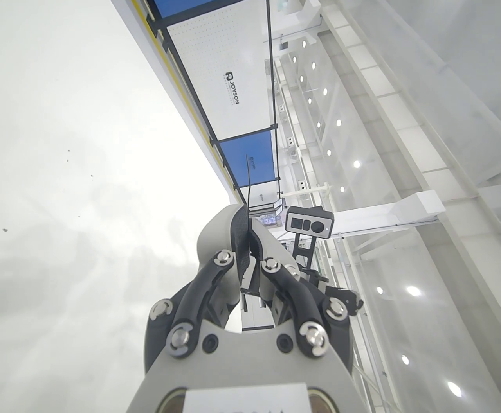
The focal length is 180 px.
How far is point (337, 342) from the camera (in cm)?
6.2
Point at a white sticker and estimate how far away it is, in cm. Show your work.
Location: (277, 397)
Opposite edges: (185, 398), (308, 398)
Size in the image = 308 - 185 = 123 px
Real size ~ 3.6 cm
Depth = focal length * real size / size in the image = 180 * 3.6 / 123 = 5.3 cm
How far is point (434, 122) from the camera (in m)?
2.37
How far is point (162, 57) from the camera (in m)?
1.70
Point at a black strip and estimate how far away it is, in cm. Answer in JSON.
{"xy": [274, 126], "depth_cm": 241.3}
